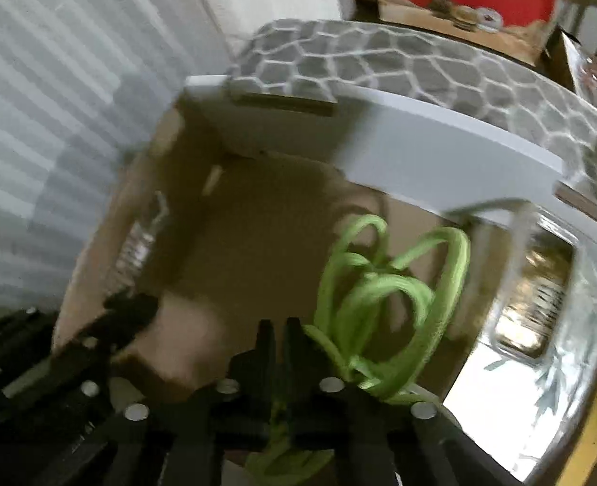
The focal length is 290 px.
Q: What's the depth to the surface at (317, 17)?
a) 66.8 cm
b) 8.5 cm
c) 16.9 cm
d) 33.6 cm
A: d
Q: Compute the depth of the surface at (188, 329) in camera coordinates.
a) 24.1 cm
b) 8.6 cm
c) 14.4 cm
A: c
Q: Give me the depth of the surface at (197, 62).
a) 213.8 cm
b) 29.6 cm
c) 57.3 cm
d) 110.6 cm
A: b
